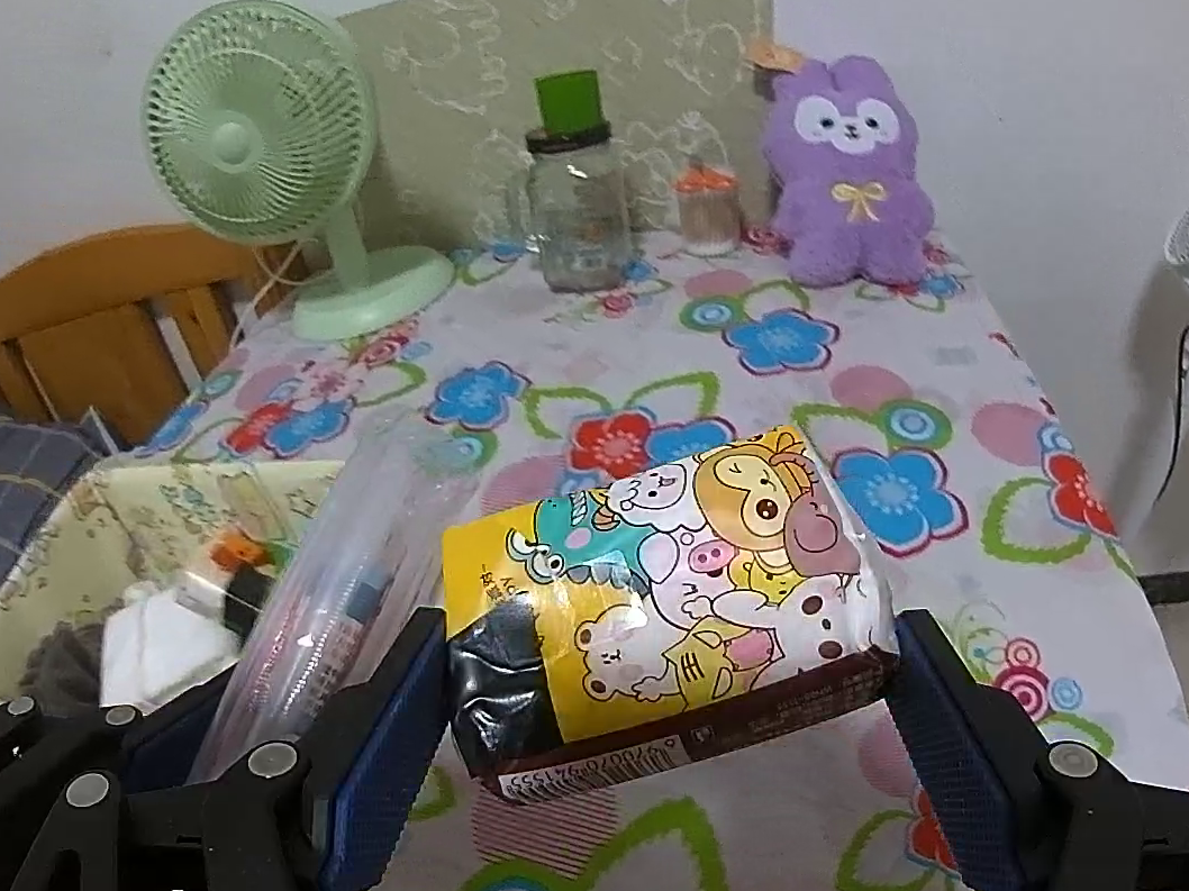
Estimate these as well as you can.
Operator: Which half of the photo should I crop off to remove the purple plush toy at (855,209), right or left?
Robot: right
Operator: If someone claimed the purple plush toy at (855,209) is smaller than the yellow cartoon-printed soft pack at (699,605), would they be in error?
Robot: yes
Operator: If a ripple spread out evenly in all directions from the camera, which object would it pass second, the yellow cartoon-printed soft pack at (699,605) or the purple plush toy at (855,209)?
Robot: the purple plush toy
